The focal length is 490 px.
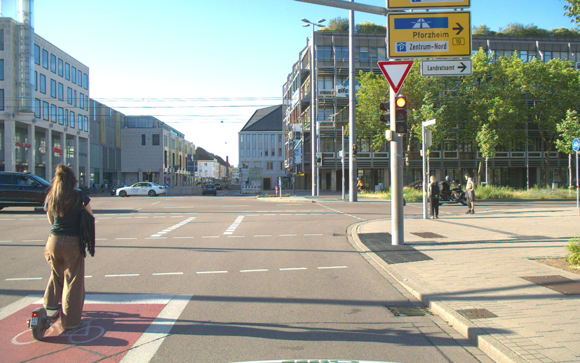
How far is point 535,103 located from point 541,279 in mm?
71781

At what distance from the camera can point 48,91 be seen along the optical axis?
70077mm

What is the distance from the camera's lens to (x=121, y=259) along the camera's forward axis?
29.6 ft

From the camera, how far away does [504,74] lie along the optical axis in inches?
2261

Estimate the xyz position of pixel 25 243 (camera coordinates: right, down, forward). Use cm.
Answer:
(-625, 144, 1130)

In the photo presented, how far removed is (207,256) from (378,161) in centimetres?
5973

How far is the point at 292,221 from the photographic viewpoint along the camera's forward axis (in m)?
17.4

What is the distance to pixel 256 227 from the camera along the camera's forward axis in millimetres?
15223

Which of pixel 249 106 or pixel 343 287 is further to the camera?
pixel 249 106

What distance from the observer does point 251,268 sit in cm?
838

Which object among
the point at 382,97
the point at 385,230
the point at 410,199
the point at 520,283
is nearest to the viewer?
the point at 520,283

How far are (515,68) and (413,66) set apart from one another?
5085 centimetres

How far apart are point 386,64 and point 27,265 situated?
8310 millimetres

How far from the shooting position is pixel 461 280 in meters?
7.19

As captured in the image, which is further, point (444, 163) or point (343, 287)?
point (444, 163)

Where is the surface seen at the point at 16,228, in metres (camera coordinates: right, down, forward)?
(-8.59, 1.47, 15.04)

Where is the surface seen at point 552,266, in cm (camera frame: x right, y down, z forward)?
(421, 136, 797)

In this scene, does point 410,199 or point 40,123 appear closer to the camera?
point 410,199

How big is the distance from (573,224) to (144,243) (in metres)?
12.3

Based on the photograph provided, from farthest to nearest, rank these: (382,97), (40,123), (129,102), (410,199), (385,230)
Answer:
(40,123), (382,97), (129,102), (410,199), (385,230)

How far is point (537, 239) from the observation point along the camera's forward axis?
11223 mm

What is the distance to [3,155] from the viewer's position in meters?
64.1

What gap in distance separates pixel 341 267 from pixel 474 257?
102 inches
